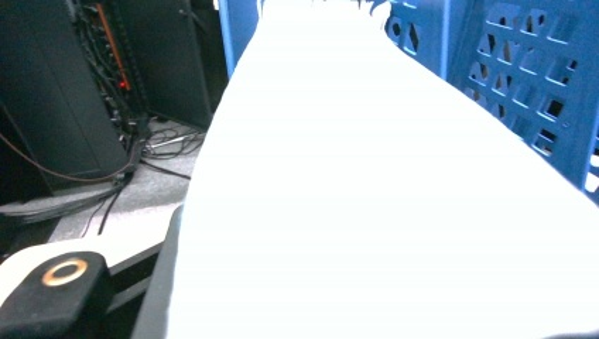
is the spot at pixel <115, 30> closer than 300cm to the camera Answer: Yes.
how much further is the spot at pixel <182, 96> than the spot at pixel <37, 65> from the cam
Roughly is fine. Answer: About 50cm.
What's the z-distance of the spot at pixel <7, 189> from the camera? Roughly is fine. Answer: About 128cm.
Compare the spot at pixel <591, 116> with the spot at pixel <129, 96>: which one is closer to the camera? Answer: The spot at pixel <591, 116>.
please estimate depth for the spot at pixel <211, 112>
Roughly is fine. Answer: About 157cm.
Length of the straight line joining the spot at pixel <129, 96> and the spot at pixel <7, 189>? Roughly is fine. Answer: About 71cm.
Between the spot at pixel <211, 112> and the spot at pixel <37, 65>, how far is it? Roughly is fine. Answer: About 69cm.
